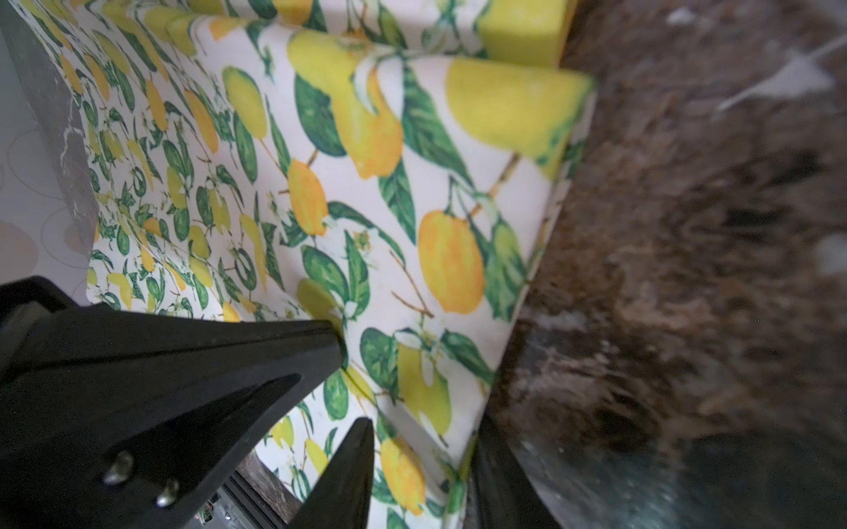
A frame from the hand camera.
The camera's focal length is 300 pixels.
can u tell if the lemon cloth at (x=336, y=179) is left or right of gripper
Left
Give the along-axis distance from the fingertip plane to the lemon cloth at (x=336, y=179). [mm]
21 mm
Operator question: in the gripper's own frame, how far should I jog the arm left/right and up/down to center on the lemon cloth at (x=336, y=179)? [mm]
Left: 25 mm, up: 70 mm
